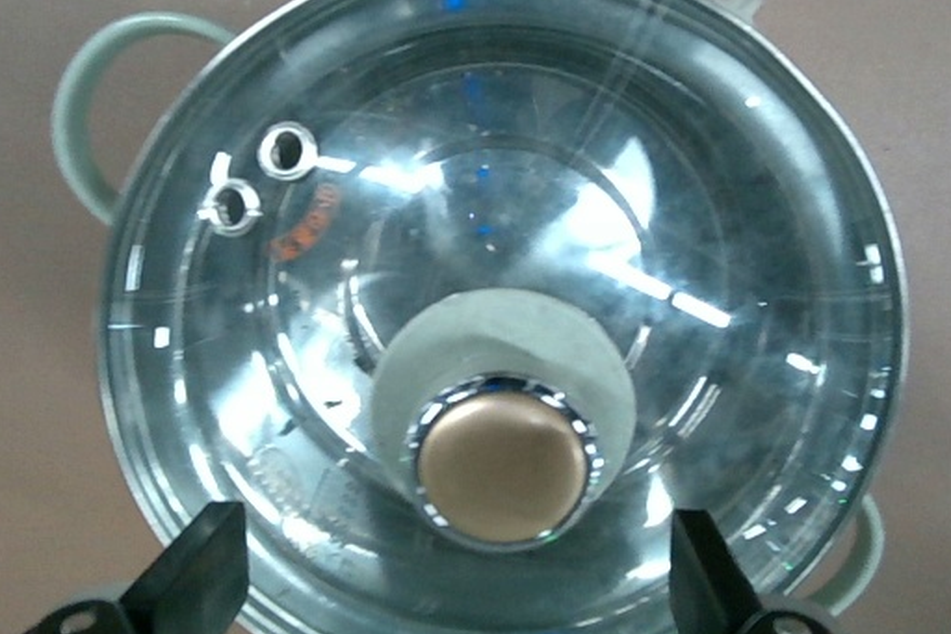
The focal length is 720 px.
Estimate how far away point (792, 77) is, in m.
0.20
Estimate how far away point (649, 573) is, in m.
0.25
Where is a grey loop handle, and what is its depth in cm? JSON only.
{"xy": [93, 60], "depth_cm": 20.5}
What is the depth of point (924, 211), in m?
0.34
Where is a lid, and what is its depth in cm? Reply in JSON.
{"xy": [560, 127], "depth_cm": 28.8}
